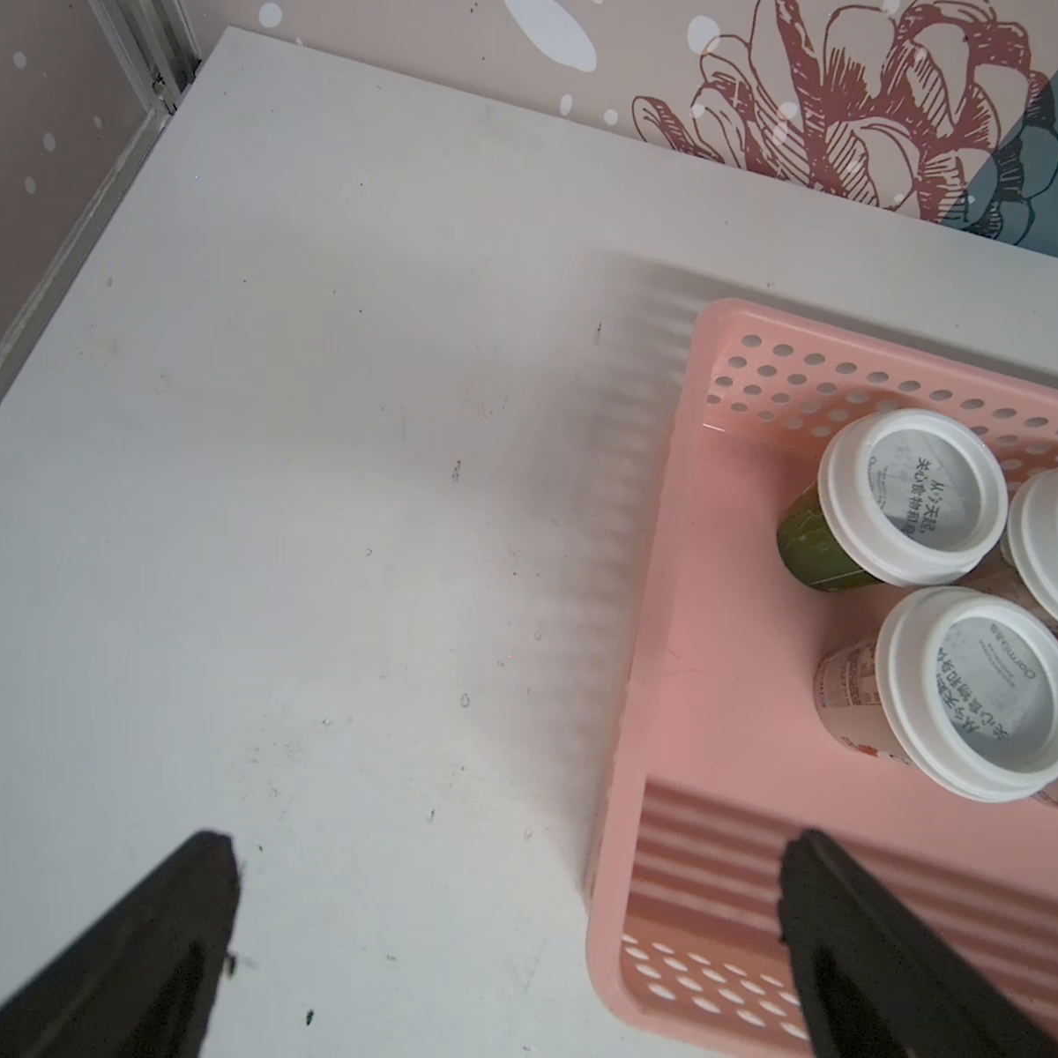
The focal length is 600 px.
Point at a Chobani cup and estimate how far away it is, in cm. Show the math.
Position in the image: (899, 516)
Opposite edges: (887, 413), (895, 584)
Span in pixels = √((895 − 887)² + (584 − 413)²) = 171 px
True span ≈ 6.7 cm
Distance = focal length × true span ÷ span in pixels = 600 × 6.7 ÷ 171 = 23.5 cm
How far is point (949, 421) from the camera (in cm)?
24.9
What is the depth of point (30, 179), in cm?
36.9
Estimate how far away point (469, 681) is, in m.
0.283
